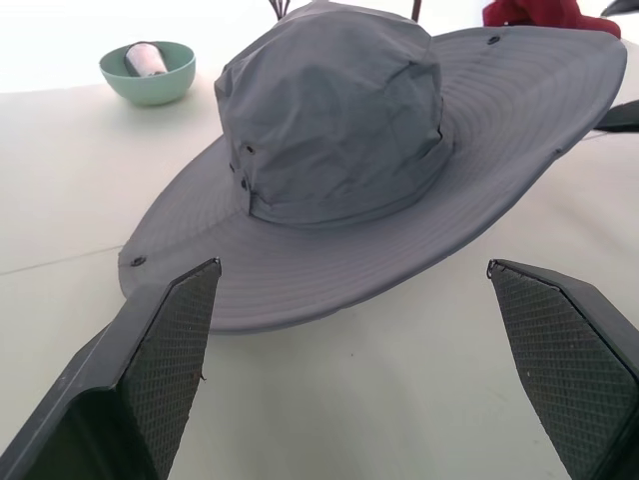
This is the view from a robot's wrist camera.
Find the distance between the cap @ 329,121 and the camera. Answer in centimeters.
21.8 centimetres.
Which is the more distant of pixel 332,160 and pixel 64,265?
The farther one is pixel 64,265.
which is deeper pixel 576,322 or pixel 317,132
It's pixel 317,132.
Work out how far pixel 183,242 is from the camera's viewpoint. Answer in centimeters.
It's roughly 26.6 centimetres from the lens.
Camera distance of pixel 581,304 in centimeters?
It's roughly 7.2 centimetres from the lens.
